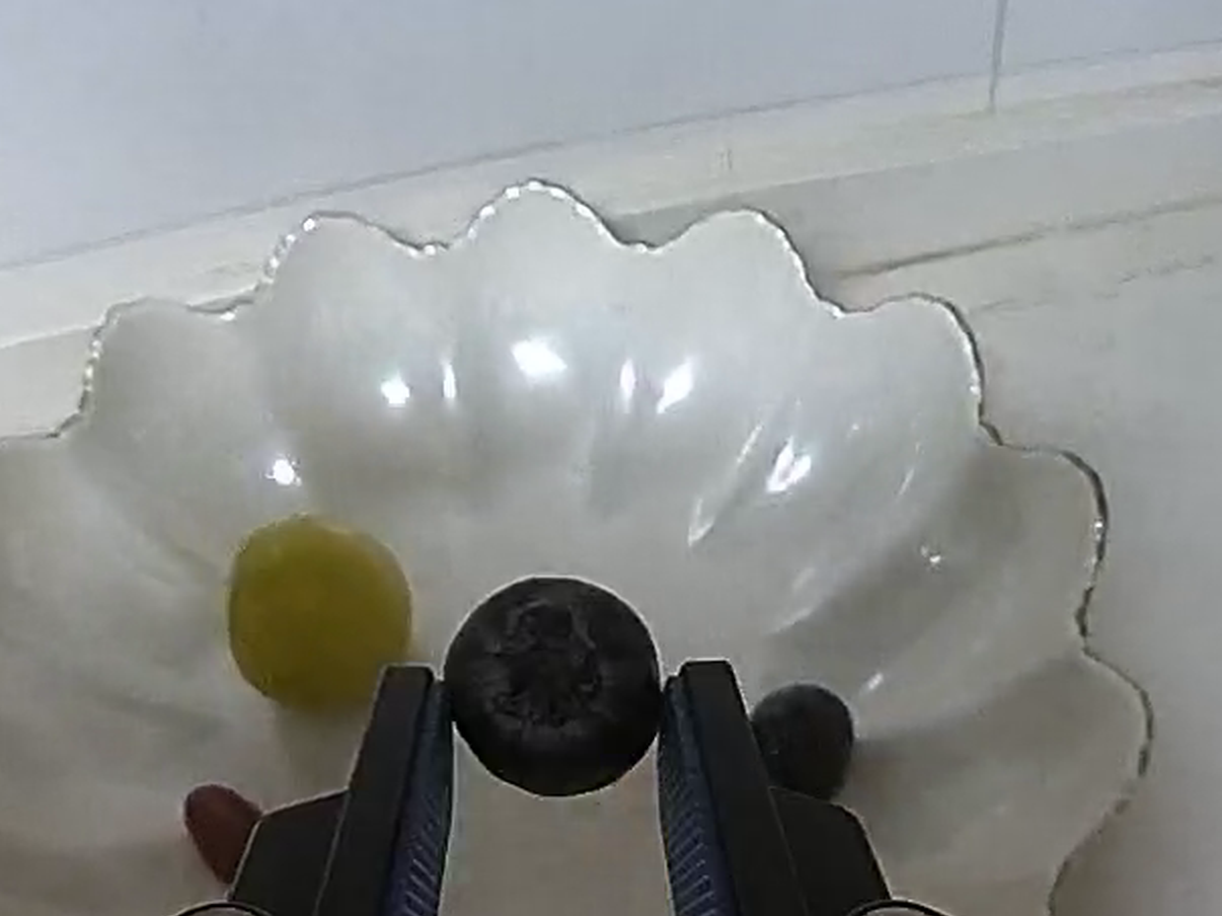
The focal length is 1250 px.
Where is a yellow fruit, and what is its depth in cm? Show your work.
Position in the image: (315, 594)
Opposite edges: (319, 517), (319, 712)
Size in the image = 712 - 517 = 195 px
True size ~ 4.8 cm
Depth = focal length * true size / size in the image = 1250 * 4.8 / 195 = 30.8 cm
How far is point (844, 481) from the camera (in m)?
0.317
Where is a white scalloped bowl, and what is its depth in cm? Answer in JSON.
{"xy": [789, 475], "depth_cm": 32.9}
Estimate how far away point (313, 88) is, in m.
0.359
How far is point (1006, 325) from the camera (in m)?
0.401
